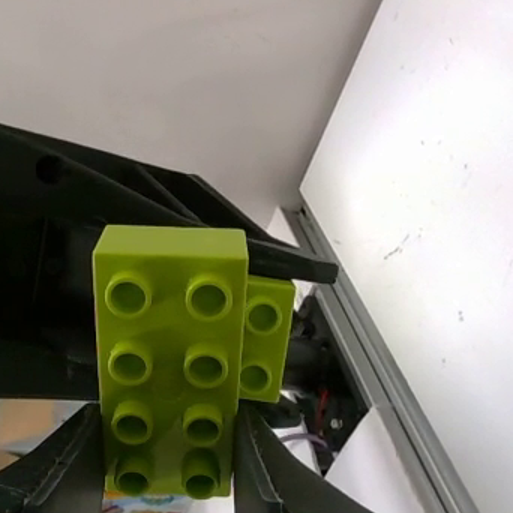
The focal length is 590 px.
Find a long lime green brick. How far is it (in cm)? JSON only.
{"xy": [168, 284], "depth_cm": 12.0}
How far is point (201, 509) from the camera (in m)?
1.00
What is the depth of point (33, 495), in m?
0.09
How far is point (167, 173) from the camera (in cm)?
20.5
